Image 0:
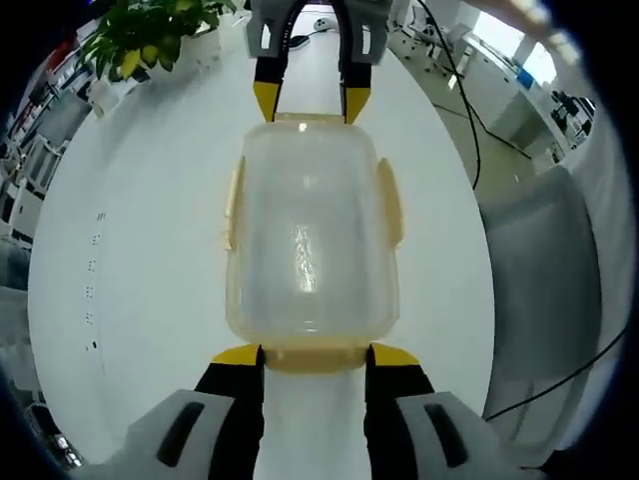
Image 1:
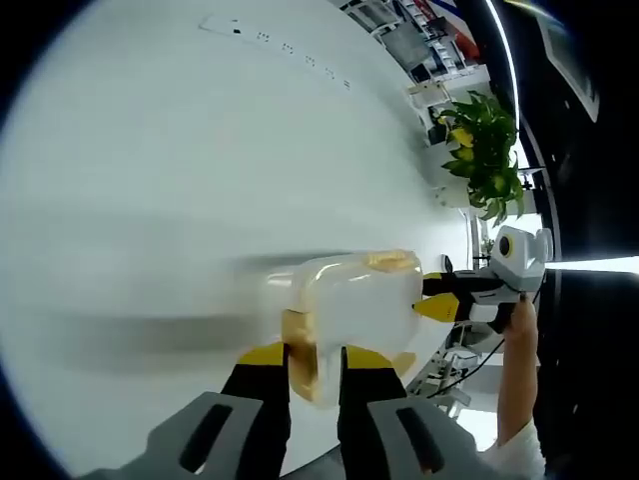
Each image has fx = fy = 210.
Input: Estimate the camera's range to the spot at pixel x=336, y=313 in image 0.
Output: 0.161m
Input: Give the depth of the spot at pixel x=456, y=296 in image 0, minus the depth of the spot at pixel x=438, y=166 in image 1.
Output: -0.285m
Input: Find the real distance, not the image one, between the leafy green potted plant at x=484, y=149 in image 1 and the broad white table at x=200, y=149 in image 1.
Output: 0.560m
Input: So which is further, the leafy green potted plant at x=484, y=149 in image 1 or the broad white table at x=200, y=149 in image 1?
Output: the leafy green potted plant
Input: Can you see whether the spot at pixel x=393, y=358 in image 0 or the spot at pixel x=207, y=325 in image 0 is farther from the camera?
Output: the spot at pixel x=207, y=325 in image 0
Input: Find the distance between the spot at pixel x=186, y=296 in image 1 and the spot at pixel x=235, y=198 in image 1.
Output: 0.087m
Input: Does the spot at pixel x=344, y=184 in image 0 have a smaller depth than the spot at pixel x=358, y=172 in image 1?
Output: yes
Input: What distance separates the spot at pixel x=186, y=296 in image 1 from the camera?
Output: 0.128m
